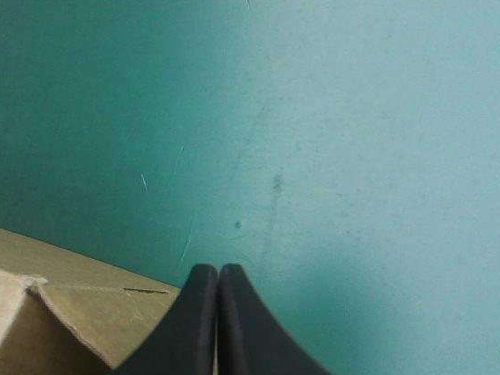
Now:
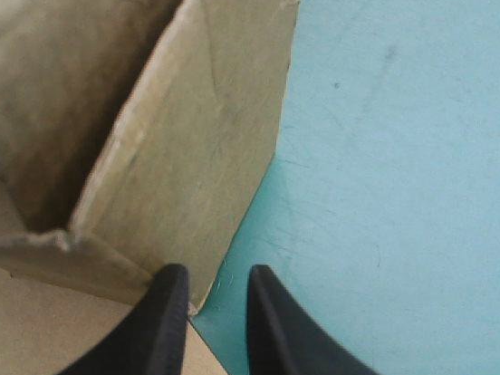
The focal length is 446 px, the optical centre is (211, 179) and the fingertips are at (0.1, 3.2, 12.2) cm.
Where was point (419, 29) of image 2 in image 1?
[297, 153]
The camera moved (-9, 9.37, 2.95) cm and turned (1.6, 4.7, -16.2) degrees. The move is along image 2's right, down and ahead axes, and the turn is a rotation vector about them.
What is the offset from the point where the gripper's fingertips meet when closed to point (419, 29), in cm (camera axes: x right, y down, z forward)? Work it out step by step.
In image 1: (297, 153)
Lens distortion: small
With the camera's turn undone = (297, 153) rotated by (-1.6, -4.7, 16.2) degrees = (262, 185)
Parallax in x = 262 - 419 = -157 px
Pixels from centre = 262 - 211 = 51 px
Depth = (focal length * move right - pixels from centre * move ahead) / parallax = (446 * (-9) - 51 * 2.95) / (-157) = (-4014 - 150.45) / (-157) = -4164.45 / (-157) = 26.5 cm
Right of the camera ~ 12.2 cm
Down from the camera ~ -8.8 cm
From the fingertips = (right, down, depth) - fingertips = (12.2, -8.8, 26.5) - (0.1, 3.2, 12.2) = (12.1, -12.0, 14.3) cm
If I closed now, would that point be between the fingertips? no
